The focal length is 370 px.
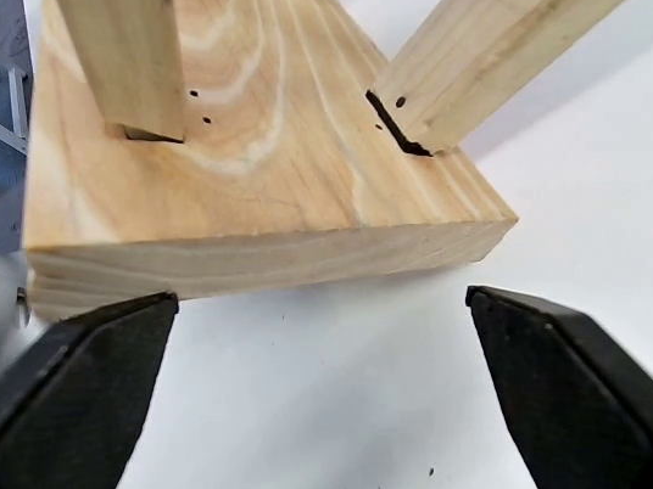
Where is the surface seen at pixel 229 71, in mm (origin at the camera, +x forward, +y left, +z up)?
(135, 35, 62)

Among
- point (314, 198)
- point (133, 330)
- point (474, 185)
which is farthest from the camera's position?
point (474, 185)

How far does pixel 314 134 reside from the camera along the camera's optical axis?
0.427 ft

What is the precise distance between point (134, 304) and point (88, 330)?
1.7 centimetres

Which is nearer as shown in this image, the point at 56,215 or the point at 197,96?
the point at 56,215

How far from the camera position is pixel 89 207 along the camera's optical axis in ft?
0.275

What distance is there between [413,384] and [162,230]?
0.118 metres

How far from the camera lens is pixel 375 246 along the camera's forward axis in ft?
0.388

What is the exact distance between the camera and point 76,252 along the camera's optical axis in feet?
0.262

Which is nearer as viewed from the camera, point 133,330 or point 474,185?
point 133,330

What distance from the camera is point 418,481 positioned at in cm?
14.1

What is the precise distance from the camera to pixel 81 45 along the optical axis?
82mm

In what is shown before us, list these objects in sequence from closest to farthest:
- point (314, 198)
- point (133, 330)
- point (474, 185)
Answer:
point (133, 330) < point (314, 198) < point (474, 185)

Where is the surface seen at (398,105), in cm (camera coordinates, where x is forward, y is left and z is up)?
(15.1, -2.9, 5.6)

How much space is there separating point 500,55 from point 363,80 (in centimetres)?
7.1

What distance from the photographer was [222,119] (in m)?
0.116

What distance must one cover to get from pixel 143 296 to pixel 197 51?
94 mm

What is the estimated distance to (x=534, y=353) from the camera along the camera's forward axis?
0.231 ft

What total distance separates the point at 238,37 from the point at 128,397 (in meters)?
0.141

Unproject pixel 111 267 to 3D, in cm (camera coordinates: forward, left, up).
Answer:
(8.6, 4.9, -0.5)

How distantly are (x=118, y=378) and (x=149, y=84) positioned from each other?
0.067m

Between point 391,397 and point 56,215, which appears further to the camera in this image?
point 391,397

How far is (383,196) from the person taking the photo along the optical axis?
0.121m
